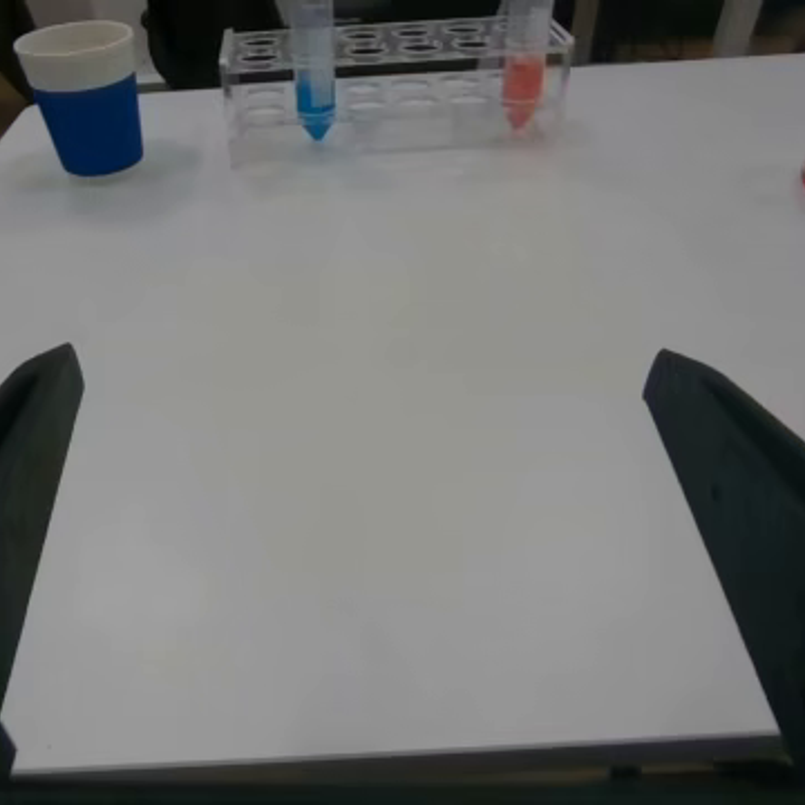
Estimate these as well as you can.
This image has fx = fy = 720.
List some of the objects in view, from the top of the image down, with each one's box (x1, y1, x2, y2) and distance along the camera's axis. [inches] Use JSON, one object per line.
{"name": "tube with blue liquid", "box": [291, 0, 335, 141], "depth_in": 19.8}
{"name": "tube with red liquid", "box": [503, 0, 555, 132], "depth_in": 19.3}
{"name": "clear test tube rack", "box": [219, 18, 572, 165], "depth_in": 22.8}
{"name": "blue and white cup", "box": [13, 20, 143, 177], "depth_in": 17.9}

